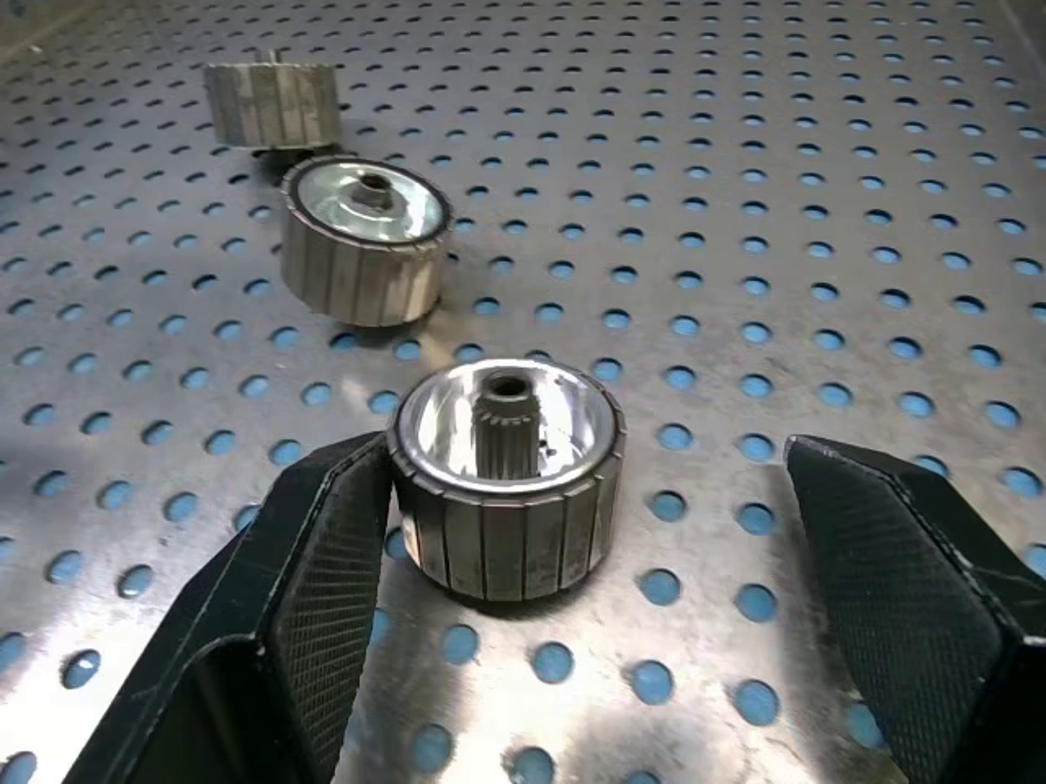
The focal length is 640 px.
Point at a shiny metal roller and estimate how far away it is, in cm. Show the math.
Position in the image: (270, 105)
Endpoints: (209, 104), (336, 96)
Size in pixels = √((336 − 209)² + (104 − 96)²) = 127 px
True size ≈ 3.5 cm
Depth = focal length × true size ÷ size in pixels = 640 × 3.5 ÷ 127 = 17.6 cm
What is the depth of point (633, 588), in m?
0.105
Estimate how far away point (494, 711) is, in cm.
9.5
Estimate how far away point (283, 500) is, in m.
0.075
